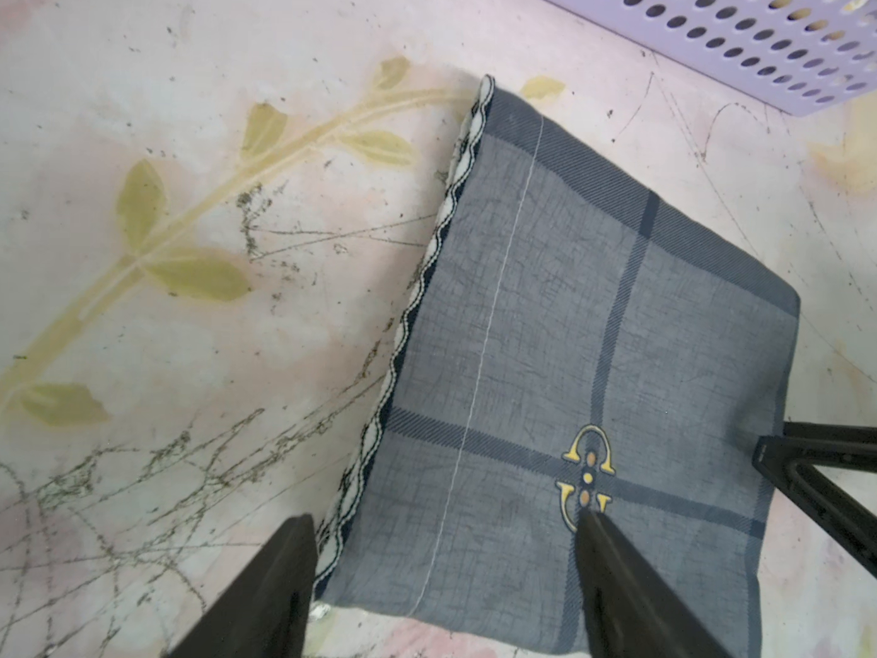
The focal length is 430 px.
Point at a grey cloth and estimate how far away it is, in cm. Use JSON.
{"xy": [594, 312], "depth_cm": 18.6}
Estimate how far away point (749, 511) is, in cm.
21.7
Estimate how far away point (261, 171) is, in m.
0.148
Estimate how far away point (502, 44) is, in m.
0.195
